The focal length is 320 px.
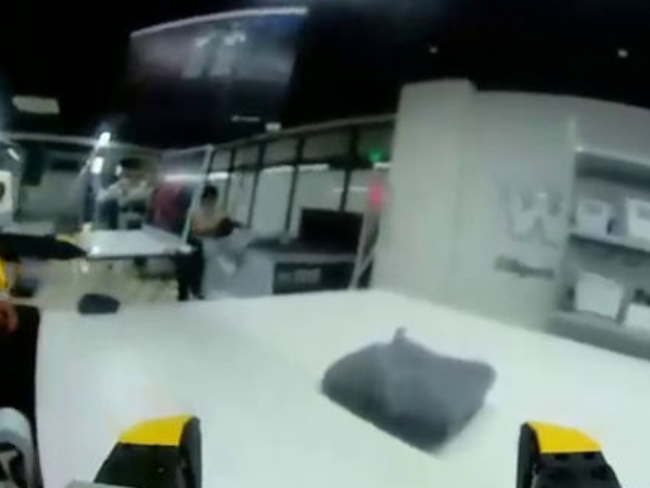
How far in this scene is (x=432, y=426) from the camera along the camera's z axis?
0.290 metres

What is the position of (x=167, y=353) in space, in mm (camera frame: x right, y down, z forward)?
(-250, 164, 439)

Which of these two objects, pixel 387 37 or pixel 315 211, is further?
pixel 315 211

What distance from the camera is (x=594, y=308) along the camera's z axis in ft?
5.257

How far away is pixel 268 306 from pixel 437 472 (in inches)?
24.55

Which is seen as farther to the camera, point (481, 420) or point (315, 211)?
point (315, 211)

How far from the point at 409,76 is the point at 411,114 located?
517mm

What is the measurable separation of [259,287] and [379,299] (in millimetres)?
1450

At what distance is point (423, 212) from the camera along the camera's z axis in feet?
9.000

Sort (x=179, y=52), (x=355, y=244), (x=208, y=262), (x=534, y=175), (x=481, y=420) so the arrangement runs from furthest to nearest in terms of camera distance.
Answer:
(x=355, y=244)
(x=208, y=262)
(x=534, y=175)
(x=179, y=52)
(x=481, y=420)

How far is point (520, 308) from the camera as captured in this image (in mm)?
2284

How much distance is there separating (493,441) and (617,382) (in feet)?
1.629

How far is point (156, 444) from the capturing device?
71 mm

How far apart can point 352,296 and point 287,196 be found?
150.79 inches

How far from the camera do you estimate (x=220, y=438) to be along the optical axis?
271 mm

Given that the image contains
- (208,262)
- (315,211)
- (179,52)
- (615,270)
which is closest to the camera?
(179,52)

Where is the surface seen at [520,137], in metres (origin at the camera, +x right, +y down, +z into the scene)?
(1.700, -1.002, 2.367)

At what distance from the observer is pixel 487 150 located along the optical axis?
8.424 feet

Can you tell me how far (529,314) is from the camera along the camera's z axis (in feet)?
7.315

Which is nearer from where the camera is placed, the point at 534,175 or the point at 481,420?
the point at 481,420

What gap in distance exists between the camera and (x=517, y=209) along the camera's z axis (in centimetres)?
236.6

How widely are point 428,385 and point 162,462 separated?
35.2 centimetres

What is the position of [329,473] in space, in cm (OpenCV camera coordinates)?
(0.0, 21.2, 24.4)
